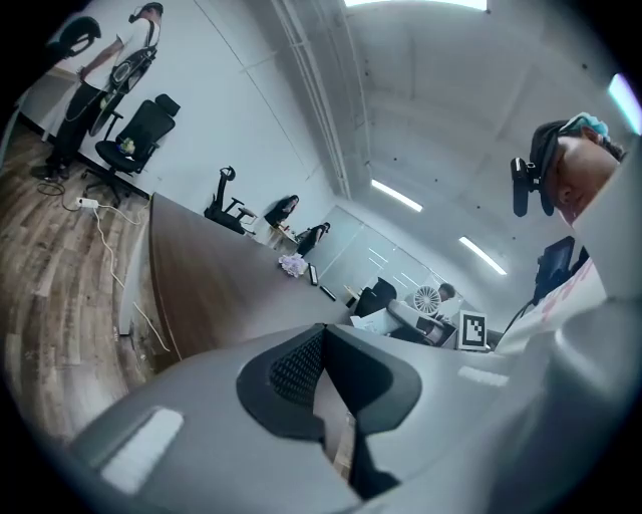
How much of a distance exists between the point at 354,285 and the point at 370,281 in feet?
1.356

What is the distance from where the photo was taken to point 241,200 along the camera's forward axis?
2.396m

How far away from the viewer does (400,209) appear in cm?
388.4

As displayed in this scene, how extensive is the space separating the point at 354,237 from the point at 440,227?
2.411 m

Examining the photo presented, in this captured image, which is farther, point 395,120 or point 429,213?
point 429,213

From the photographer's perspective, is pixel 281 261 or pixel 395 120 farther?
pixel 395 120

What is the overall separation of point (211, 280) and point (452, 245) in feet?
15.540

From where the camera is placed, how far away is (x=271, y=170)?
2.488 metres

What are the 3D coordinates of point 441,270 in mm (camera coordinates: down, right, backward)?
(464, 3007, -3241)

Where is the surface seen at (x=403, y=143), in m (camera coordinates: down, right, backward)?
(-2.271, 1.672, -2.511)

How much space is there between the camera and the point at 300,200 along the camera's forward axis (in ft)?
11.595

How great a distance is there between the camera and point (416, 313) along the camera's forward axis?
23.8 centimetres

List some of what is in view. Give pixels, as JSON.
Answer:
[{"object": "wall", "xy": [231, 110]}, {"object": "black chair", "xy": [140, 125]}]

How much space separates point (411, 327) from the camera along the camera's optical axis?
23.6cm

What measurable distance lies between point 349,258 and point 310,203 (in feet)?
5.860

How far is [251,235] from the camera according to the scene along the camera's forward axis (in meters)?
2.710

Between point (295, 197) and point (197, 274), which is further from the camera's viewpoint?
point (295, 197)

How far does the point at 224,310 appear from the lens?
26.2 centimetres
